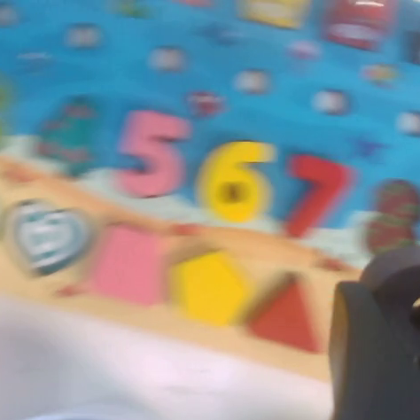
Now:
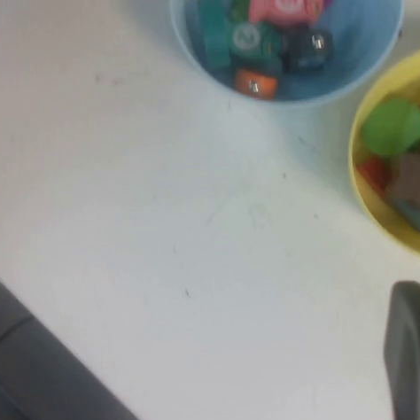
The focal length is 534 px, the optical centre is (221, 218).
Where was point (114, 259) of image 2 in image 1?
out of view
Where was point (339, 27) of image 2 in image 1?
out of view
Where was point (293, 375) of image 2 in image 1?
out of view
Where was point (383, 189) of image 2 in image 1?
out of view
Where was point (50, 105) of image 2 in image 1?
out of view
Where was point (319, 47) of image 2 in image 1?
out of view
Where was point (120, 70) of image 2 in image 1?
out of view
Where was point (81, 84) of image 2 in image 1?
out of view
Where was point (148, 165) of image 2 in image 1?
out of view
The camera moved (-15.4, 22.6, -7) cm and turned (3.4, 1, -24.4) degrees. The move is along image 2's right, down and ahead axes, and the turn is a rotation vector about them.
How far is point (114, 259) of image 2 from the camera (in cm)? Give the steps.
Match in image 1: out of view, so can't triangulate
Estimated depth: about 32.4 cm
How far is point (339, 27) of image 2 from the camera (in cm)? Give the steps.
Match in image 1: out of view, so can't triangulate
Estimated depth: about 31.9 cm
